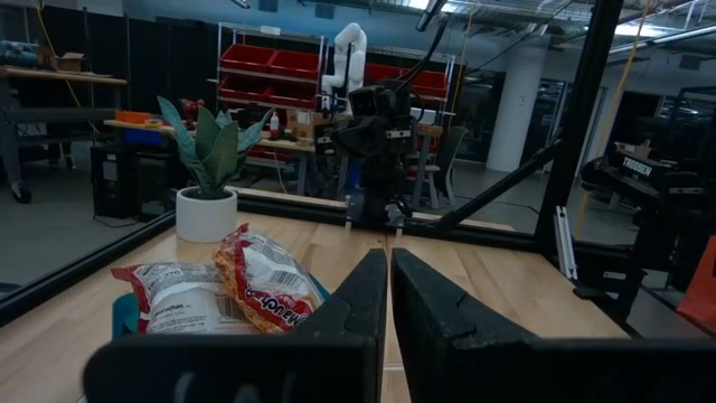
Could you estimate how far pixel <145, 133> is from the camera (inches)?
106.9 inches or so.
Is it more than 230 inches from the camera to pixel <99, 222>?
no
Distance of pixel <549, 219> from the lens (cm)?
Looks like 74.1 centimetres.
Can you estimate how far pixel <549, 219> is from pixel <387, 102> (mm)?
Looks like 423 millimetres.
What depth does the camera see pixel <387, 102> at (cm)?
Maybe 59.9 centimetres.
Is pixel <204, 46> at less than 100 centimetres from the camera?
no
